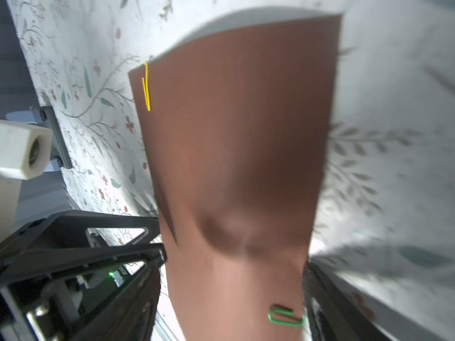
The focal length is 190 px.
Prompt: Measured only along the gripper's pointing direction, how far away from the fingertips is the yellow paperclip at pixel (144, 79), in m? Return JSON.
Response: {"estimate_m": 0.082}

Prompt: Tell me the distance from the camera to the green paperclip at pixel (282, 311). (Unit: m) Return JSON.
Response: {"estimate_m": 0.112}

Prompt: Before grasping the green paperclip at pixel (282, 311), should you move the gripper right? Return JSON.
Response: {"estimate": true}

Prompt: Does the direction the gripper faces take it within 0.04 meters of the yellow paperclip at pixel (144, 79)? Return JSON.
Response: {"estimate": false}

